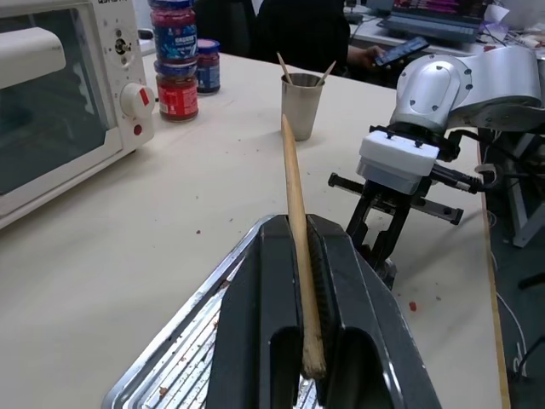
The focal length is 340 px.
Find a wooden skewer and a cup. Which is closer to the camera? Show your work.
Wooden skewer: at (312, 348), depth ≈ 6.6 cm
Cup: at (301, 95), depth ≈ 46.8 cm
Comparison: 6.6 < 46.8
Closer to the camera: wooden skewer
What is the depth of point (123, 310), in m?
0.27
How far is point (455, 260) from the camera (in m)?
0.35
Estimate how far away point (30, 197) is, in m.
0.32
